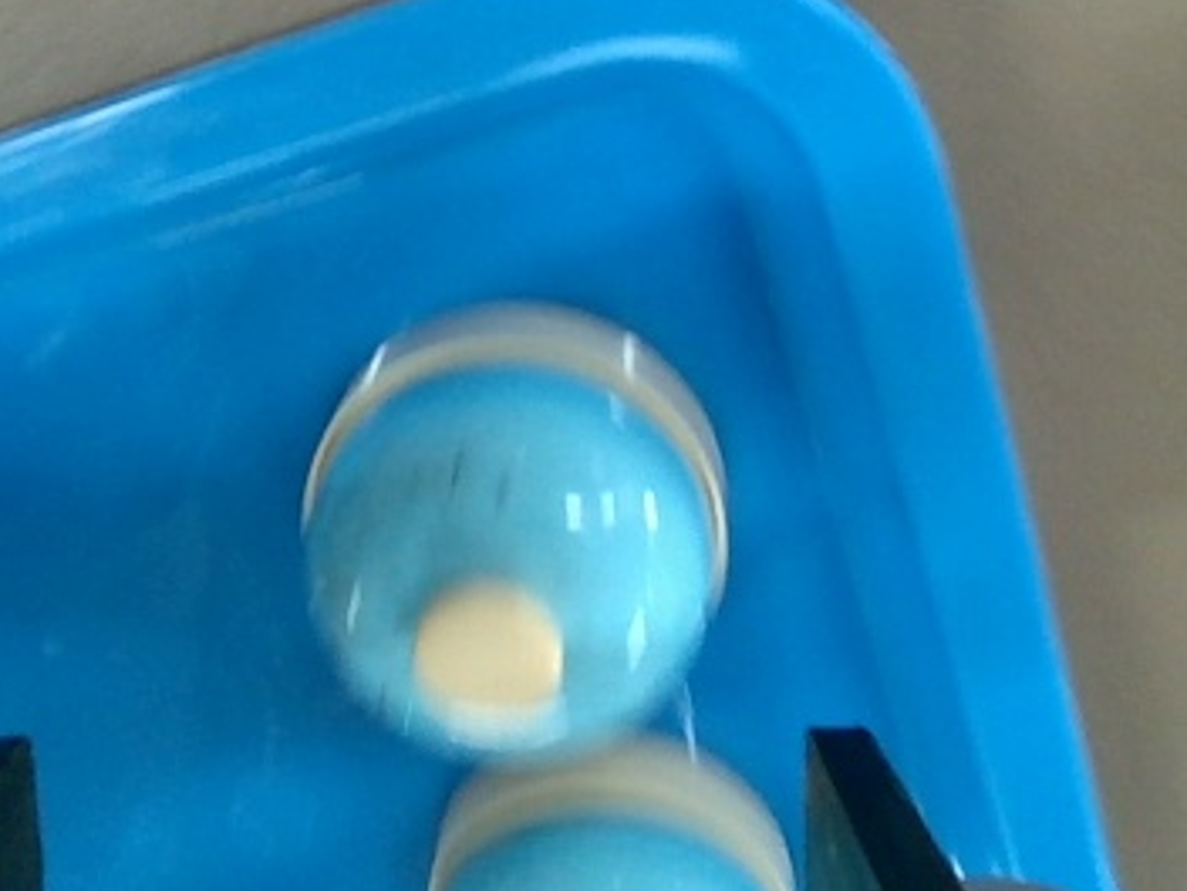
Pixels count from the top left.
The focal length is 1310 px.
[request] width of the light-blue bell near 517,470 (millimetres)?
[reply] It's about 60 mm across.
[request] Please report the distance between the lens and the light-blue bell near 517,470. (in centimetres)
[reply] Roughly 17.5 cm.
